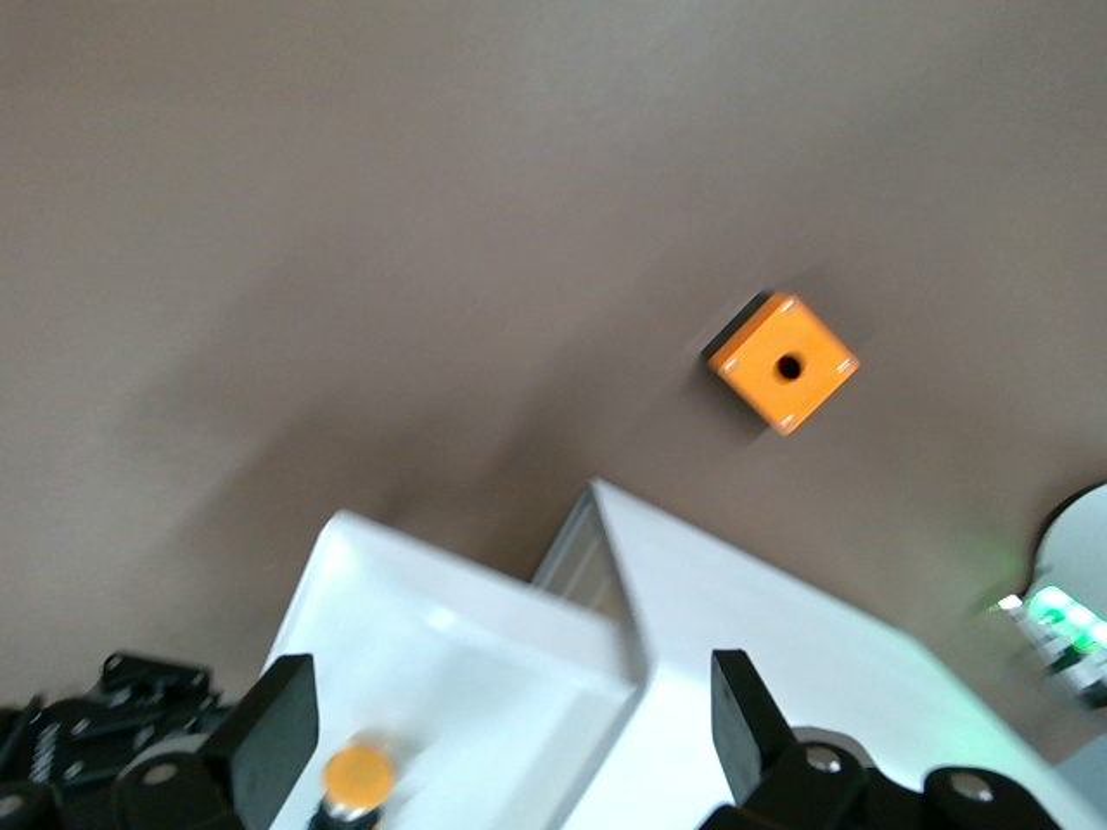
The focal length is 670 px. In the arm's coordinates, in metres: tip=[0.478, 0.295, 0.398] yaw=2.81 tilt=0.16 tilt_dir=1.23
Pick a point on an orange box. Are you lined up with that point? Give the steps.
Orange box: pixel (774, 355)
Spot straight below the gripper: (539, 359)
Gap right in the image ≈ 0.174 m
Gap up in the image ≈ 0.011 m
Image right, in the arm's axes = (cos(yaw), sin(yaw)) = (cos(2.81), sin(2.81)) = (-0.946, 0.326)
Image up, in the arm's axes = (-sin(yaw), cos(yaw)) = (-0.326, -0.946)
Move = gap right * image right + gap up * image up = 0.174 * (-0.946, 0.326) + 0.011 * (-0.326, -0.946) = (-0.168, 0.046) m
New position = tip + move = (0.478, 0.295) + (-0.168, 0.046) = (0.310, 0.341) m
Length of the move = sqrt((-0.168)^2 + 0.046^2) = 0.174 m
Lined up (within 0.02 m)? 0.174 >= 0.02, so no
